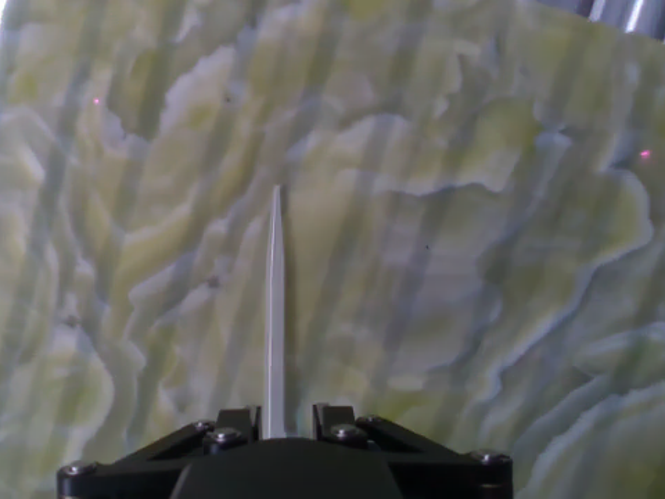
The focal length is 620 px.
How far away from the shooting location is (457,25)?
1.042 feet

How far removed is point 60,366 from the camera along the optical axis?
340 mm

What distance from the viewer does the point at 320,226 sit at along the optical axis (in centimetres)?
33.0

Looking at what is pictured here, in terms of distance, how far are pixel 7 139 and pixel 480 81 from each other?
0.814 ft

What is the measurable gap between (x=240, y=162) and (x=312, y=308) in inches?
3.40

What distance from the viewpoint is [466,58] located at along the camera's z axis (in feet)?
1.048

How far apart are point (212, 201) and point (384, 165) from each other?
0.092 m

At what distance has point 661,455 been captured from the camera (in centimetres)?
34.5

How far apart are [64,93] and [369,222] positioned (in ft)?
0.570

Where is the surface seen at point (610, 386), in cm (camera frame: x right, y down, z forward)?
(14.5, 7.2, 34.0)

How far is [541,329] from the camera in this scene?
336 millimetres

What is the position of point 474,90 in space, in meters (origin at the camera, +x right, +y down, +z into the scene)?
(0.072, -0.080, 0.321)

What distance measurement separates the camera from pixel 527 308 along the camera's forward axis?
0.335 m

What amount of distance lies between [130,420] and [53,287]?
0.279 ft

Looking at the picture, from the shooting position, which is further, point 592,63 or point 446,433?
point 446,433

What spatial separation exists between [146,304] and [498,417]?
19.9cm

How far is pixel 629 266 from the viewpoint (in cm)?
33.2

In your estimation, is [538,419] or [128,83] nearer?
[128,83]

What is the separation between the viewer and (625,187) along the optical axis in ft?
1.073

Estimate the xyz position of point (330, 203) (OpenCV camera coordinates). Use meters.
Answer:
(-0.001, -0.024, 0.329)

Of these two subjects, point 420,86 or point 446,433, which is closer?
point 420,86
